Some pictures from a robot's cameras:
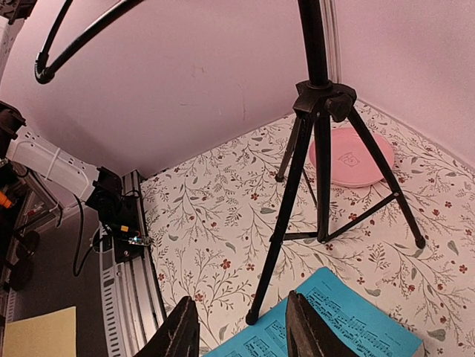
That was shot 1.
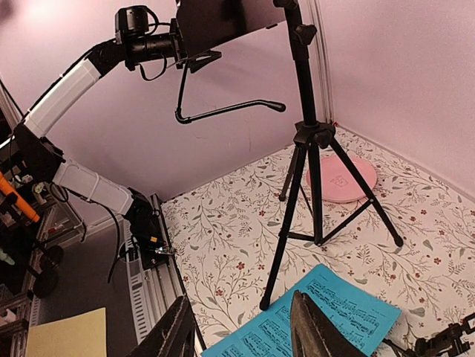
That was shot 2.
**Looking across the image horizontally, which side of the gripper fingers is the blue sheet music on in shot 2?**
Right.

